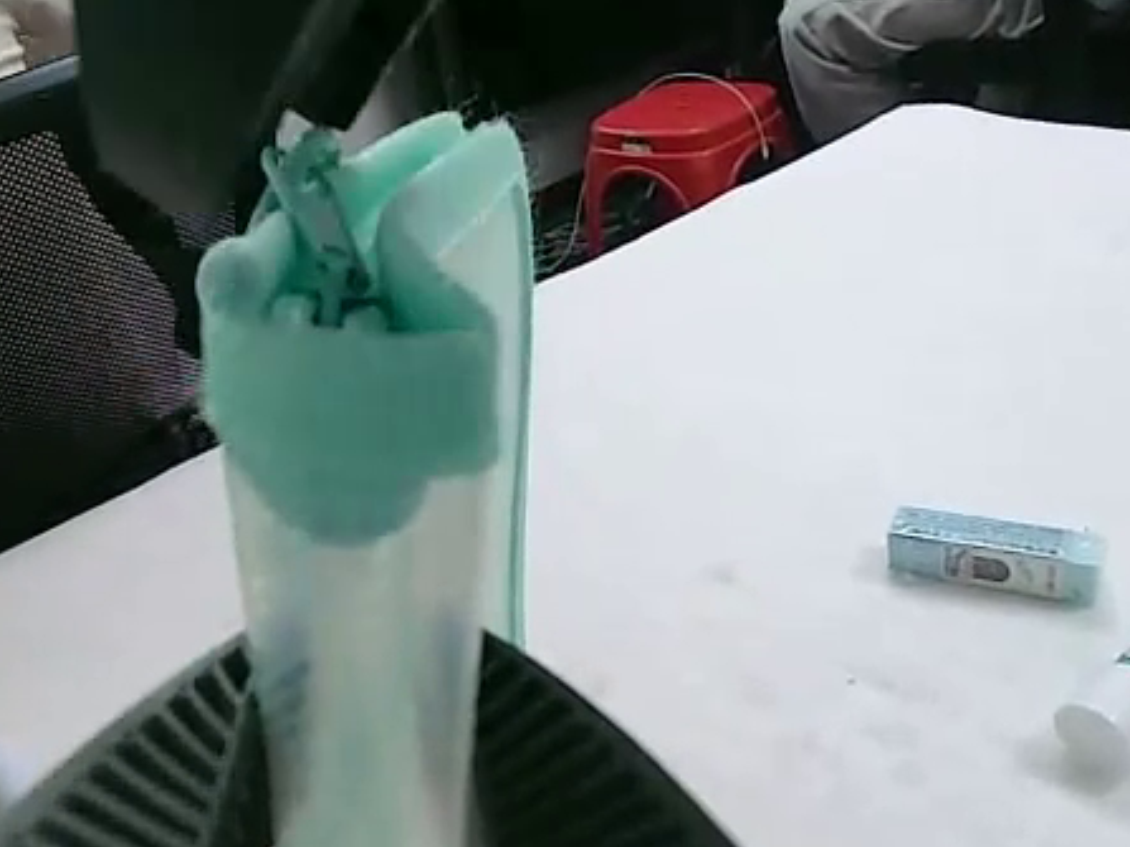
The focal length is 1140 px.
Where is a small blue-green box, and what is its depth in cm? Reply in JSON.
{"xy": [1035, 560], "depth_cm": 33.0}
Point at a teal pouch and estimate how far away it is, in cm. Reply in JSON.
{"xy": [372, 428], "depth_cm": 10.5}
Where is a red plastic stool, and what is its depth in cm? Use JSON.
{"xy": [676, 150], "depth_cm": 196.9}
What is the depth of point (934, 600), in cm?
34.2
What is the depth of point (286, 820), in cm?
12.2
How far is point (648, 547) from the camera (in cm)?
39.8
